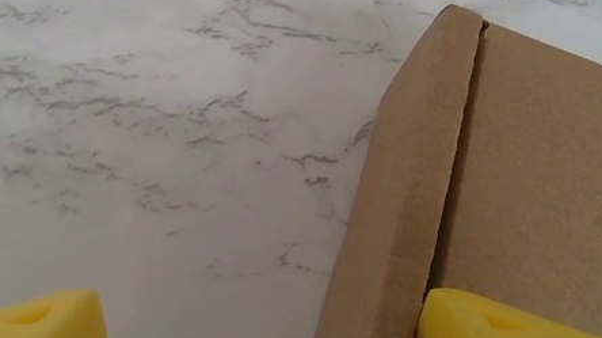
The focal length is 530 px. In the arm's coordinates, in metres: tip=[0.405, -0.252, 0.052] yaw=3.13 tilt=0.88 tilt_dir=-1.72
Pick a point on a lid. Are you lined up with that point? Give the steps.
Lid: pixel (587, 171)
Where the gripper would land if lowered straight down: (234, 329)
Gap right in the picture ≈ 0.070 m
Gap up in the picture ≈ 0.033 m
Picture right, in the arm's axes = (cos(yaw), sin(yaw)) = (cos(3.13), sin(3.13)) = (-1.000, 0.012)
Picture up, in the arm's axes = (-sin(yaw), cos(yaw)) = (-0.012, -1.000)
Move = gap right × picture right + gap up × picture up = 0.070 × (-1.000, 0.012) + 0.033 × (-0.012, -1.000) = (-0.070, -0.032) m
Target = tip + move = (0.405, -0.252) + (-0.070, -0.032) = (0.335, -0.284) m
Distance to move = √((-0.070)² + (-0.032)²) = 0.077 m
Lined up (within 0.02 m)? 0.077 ≥ 0.02, so no
